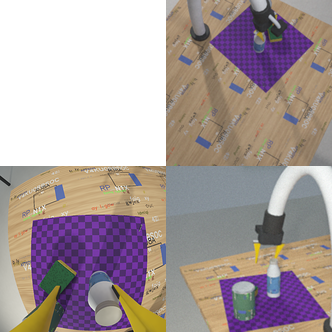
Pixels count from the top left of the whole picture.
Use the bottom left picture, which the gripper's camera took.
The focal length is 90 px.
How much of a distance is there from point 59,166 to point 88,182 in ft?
0.518

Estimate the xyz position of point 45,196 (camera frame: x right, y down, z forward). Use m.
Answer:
(-0.117, -0.169, 0.246)

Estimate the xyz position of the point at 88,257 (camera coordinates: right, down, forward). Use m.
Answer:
(0.015, 0.020, 0.226)

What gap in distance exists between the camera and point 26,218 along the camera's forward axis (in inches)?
9.79

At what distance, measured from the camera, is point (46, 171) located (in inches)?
9.98

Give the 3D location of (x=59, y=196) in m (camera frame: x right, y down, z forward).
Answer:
(-0.069, -0.157, 0.241)

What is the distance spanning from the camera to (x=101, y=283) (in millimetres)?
127

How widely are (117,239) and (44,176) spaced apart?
34.1 centimetres

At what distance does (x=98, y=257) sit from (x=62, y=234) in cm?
10.9

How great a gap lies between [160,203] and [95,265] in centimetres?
30.7

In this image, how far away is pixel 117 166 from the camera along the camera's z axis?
22.9 centimetres

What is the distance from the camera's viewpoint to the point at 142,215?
8.53 inches

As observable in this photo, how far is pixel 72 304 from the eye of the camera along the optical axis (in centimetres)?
22.4

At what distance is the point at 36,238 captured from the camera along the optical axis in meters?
0.241

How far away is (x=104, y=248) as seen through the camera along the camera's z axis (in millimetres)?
223

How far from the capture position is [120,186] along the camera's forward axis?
225 millimetres

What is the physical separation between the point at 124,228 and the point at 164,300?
0.290 m
